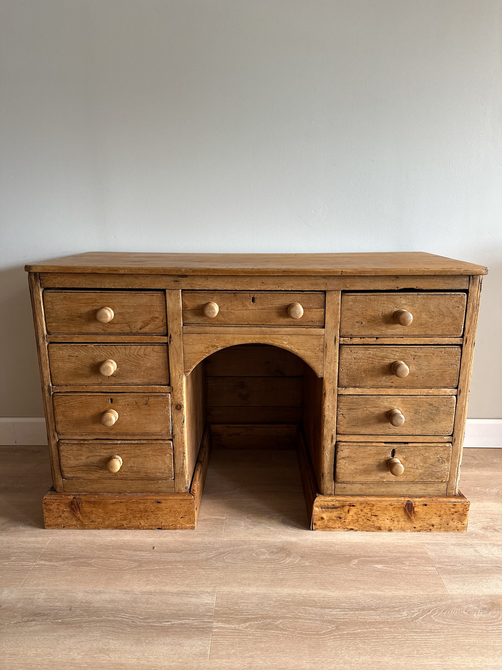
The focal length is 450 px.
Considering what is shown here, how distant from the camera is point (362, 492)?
1563mm

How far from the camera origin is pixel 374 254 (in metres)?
1.82

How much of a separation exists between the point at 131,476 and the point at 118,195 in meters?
1.15

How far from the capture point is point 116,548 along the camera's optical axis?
1481mm

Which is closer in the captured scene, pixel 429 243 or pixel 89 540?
pixel 89 540

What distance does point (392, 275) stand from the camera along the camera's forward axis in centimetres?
140

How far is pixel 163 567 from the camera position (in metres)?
1.39

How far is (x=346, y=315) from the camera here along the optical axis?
4.74 feet

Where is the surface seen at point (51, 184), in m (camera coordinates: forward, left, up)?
(1.92, 0.85, 0.64)

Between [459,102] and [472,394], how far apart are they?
1.26 meters

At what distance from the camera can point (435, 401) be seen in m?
1.50

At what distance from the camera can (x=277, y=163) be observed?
1.89m

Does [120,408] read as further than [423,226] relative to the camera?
No

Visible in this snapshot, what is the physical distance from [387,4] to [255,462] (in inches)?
76.5

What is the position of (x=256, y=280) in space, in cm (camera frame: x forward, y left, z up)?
(142, -2, 17)

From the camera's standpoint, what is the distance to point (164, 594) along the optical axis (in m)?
1.29

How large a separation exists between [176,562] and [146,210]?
136cm

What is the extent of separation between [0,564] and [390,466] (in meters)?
1.28

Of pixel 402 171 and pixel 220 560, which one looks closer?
pixel 220 560

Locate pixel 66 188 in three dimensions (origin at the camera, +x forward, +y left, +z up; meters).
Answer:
(1.92, 0.79, 0.62)

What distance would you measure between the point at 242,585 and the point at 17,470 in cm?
116
